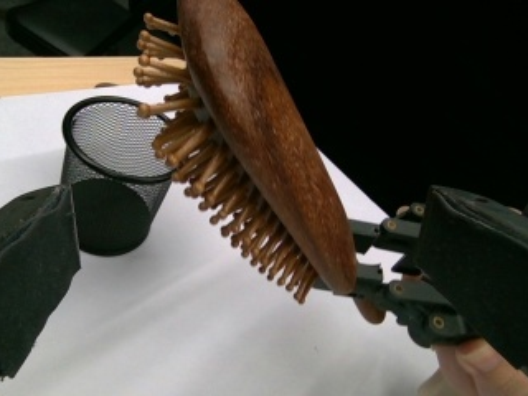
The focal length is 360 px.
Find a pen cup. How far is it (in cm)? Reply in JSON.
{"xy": [116, 175], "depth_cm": 22.7}
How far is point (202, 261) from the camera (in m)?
0.34
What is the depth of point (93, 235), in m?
0.28
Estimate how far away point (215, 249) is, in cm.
35.0
